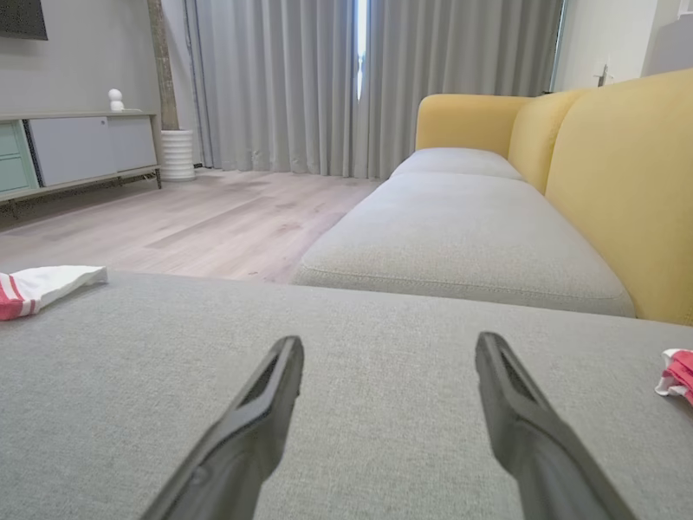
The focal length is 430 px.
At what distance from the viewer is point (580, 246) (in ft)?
2.507

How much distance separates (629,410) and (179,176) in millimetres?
3538

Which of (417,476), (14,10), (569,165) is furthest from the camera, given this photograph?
(14,10)

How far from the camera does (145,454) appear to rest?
248mm

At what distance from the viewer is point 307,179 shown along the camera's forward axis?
3658 millimetres

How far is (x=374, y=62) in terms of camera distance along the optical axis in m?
3.589

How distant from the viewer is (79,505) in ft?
0.716

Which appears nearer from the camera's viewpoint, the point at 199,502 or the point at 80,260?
the point at 199,502

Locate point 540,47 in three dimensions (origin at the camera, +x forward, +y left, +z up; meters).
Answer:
(3.276, -1.457, 1.597)

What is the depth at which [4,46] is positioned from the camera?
2.399 metres

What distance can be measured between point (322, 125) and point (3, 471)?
12.478 ft

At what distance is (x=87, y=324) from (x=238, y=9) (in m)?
3.943

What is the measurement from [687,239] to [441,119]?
2383mm

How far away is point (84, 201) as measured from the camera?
8.992ft

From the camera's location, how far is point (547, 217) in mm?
942

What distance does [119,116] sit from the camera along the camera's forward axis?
273.7 cm

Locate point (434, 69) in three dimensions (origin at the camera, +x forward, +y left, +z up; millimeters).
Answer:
(3494, -696, 1485)

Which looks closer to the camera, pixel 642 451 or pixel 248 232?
pixel 642 451

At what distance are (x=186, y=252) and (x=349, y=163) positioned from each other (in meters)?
2.286

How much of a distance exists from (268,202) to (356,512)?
106.29 inches

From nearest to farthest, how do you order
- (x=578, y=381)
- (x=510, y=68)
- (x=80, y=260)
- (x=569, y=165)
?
1. (x=578, y=381)
2. (x=569, y=165)
3. (x=80, y=260)
4. (x=510, y=68)

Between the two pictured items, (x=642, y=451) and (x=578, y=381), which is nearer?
(x=642, y=451)

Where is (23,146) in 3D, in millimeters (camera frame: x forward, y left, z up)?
(2166, 1510, 528)
